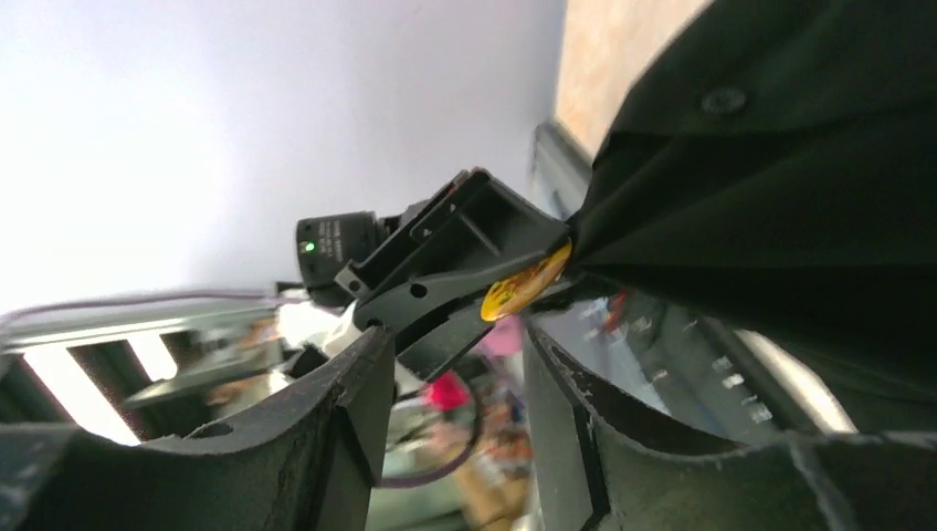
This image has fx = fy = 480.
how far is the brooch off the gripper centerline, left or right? The left/right displacement of the brooch relative to the tool tip is 2.6 centimetres to the right.
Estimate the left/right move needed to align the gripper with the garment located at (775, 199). To be in line with the garment, the fingertips should slide 9.5 centimetres to the right.
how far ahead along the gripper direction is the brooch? Only counting the approach direction, the brooch is forward of the fingertip plane by 3.7 centimetres.
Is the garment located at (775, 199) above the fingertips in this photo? Yes.
